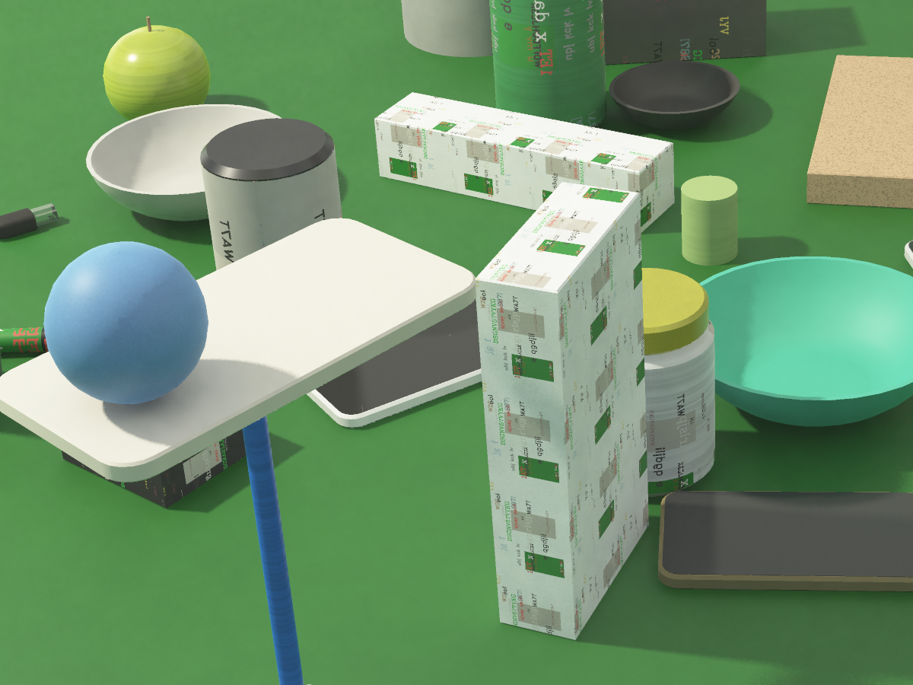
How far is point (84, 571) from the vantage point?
3.252 ft

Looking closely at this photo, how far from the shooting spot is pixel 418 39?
151.6 cm

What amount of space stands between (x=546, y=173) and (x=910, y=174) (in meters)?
0.219

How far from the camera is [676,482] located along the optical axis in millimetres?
1003

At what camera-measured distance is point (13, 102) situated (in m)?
1.487

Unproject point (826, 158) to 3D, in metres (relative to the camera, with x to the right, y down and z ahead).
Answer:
(0.228, -0.113, 1.270)

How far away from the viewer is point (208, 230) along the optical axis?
1292 mm

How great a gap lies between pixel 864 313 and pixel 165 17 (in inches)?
27.91

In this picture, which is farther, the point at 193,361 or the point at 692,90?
the point at 692,90

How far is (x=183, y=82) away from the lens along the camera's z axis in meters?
1.395

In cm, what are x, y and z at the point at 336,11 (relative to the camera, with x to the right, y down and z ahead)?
(-9.3, -25.6, 159.7)

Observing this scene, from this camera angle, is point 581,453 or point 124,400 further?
point 581,453

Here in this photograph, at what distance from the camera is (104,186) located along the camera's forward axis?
1.280m

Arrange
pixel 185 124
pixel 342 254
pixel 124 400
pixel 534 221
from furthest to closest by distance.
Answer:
pixel 185 124 > pixel 534 221 > pixel 342 254 > pixel 124 400

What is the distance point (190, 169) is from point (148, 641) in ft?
1.602

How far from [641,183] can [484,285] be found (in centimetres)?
40.7

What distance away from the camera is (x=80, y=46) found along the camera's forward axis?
61.82 inches
